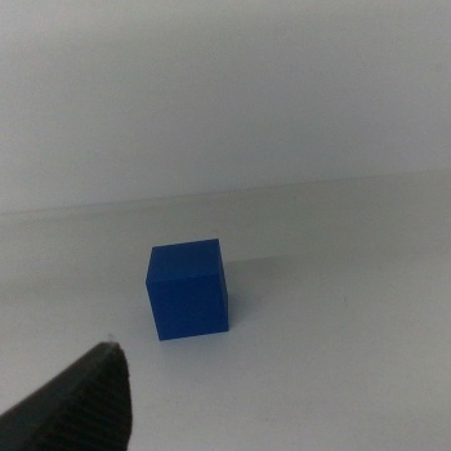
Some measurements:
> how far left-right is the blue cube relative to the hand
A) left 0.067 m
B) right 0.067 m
A
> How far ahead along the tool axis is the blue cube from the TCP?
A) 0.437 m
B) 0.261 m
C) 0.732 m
B
